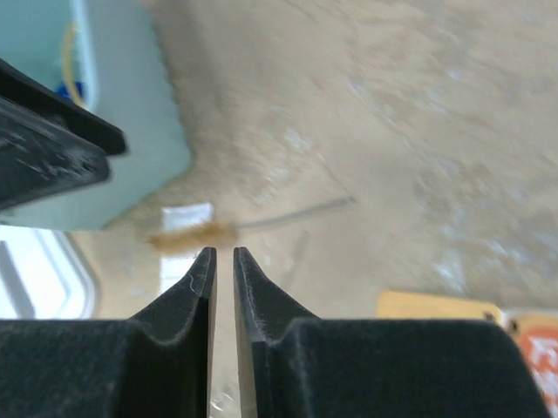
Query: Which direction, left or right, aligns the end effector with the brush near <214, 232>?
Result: left
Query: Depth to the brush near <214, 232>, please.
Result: 366 mm
